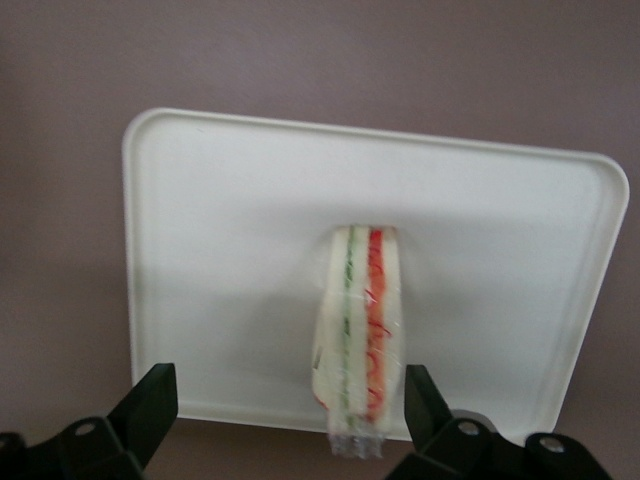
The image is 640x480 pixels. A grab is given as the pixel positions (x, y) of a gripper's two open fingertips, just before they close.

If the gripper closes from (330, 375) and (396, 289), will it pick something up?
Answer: No

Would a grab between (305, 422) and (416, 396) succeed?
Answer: Yes

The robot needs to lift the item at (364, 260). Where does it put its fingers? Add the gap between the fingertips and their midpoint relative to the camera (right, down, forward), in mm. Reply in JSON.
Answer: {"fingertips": [[300, 363], [409, 370]], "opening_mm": 75, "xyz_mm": [22, 84, 266]}

